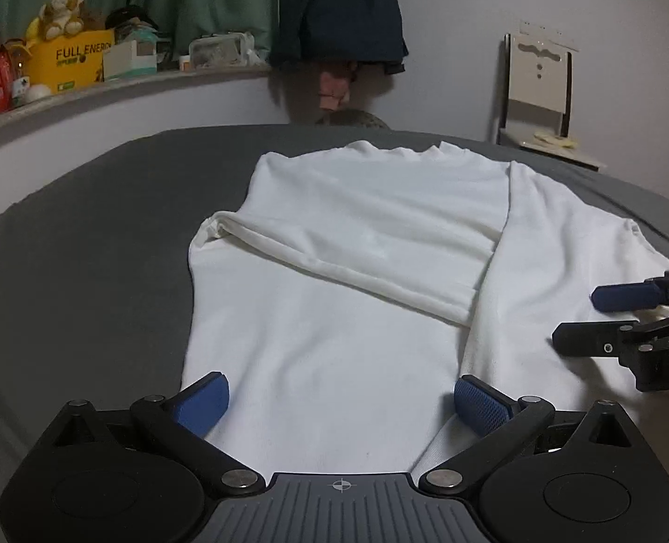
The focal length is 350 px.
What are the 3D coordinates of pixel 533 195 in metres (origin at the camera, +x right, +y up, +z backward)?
(0.235, 0.094, -0.363)

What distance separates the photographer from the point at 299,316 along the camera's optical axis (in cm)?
19.3

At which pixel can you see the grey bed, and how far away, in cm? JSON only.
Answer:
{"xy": [85, 250], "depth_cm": 25.0}

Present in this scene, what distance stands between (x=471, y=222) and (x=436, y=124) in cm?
160.5

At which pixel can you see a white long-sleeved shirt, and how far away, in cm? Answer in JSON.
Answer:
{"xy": [352, 325], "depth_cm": 18.6}

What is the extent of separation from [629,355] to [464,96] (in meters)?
1.782

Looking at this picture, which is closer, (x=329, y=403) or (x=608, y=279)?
(x=329, y=403)

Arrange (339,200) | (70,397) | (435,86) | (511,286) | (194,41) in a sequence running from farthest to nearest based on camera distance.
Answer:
(435,86), (194,41), (339,200), (511,286), (70,397)

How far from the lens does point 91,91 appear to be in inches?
19.26

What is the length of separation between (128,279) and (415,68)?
175.7 cm

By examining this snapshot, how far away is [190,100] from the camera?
0.871 meters

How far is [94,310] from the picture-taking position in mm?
188

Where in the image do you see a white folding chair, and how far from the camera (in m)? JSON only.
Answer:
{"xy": [538, 96], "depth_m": 1.364}

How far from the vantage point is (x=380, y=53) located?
125.0cm

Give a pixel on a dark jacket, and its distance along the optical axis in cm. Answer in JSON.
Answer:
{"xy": [342, 17], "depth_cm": 112.0}

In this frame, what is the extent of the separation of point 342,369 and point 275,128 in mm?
606

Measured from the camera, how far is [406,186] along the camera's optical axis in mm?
359

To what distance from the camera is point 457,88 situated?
5.018 feet

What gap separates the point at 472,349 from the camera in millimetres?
167

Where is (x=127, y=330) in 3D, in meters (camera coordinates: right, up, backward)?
(-0.119, -0.032, -0.175)

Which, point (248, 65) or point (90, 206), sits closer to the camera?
point (90, 206)
